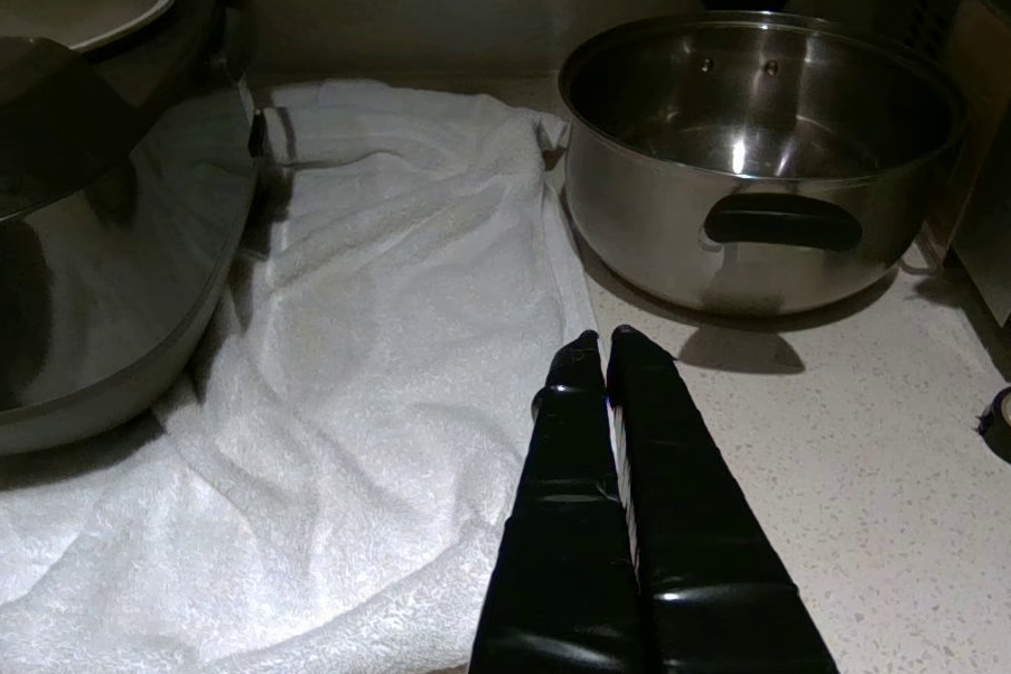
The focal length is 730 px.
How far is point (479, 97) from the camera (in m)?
0.62
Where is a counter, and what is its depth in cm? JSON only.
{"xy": [900, 518], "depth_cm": 35.1}
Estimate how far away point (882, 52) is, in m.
0.49
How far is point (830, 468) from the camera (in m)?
0.37
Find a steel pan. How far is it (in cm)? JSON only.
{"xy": [759, 147], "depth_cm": 54.6}
